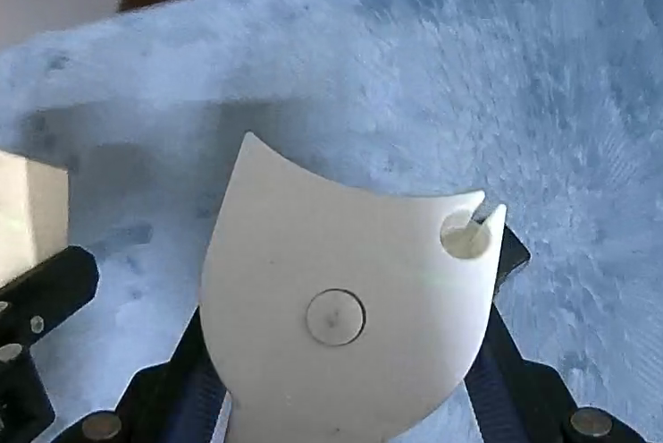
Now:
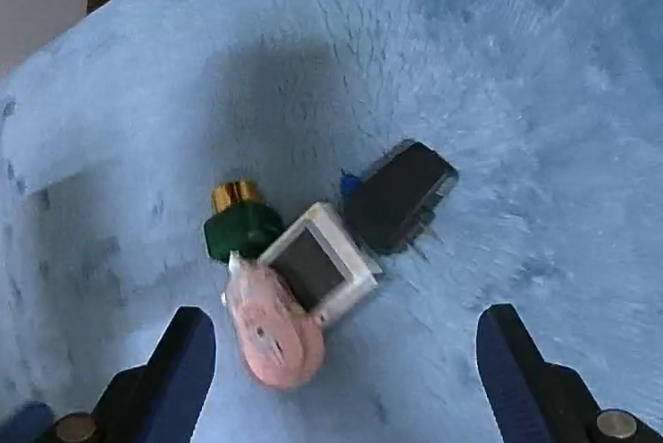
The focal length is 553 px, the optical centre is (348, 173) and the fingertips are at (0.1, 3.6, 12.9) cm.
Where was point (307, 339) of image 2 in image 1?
[359, 377]
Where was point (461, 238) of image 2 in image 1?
[517, 320]
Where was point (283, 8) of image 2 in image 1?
[390, 62]
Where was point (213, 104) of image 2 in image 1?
[295, 128]
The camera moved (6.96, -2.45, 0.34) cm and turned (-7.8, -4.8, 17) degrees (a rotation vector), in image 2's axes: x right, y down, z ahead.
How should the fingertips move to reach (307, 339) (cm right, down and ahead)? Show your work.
Match in image 1: (359, 377)
Lens distortion: small
Without the rotation = (359, 377) rotated by (7.8, 4.8, -17) degrees = (450, 279)
Disparity in x = 450 − 307 = 143 px
Pixels from centre = 450 − 348 = 102 px
Depth = (focal length × move right − pixels from centre × move ahead) / disparity = (553 × 6.96 − 102 × 0.34) / 143 = (3848.88 − 34.68) / 143 = 3814.2 / 143 = 26.7 cm
Right of the camera ≈ -2.0 cm
Down from the camera ≈ 8.3 cm
Offset = (right, down, depth) − fingertips = (-2.0, 8.3, 26.7) − (0.1, 3.6, 12.9) = (-2.1, 4.7, 13.8) cm
Between the fingers? no
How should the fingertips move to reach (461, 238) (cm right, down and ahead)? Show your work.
Match in image 1: (517, 320)
Lens distortion: too large to triangulate
Depth by eye ≈ 27.5 cm
Right of the camera = (x − centre x) × depth / focal length = (461 − 348) × 27.5 / 553 = 5.6 cm
Down from the camera = (y − centre y) × depth / focal length = (238 − 173) × 27.5 / 553 = 3.2 cm
Offset = (right, down, depth) − fingertips = (5.6, 3.2, 27.5) − (0.1, 3.6, 12.9) = (5.5, -0.4, 14.6) cm
Between the fingers? no
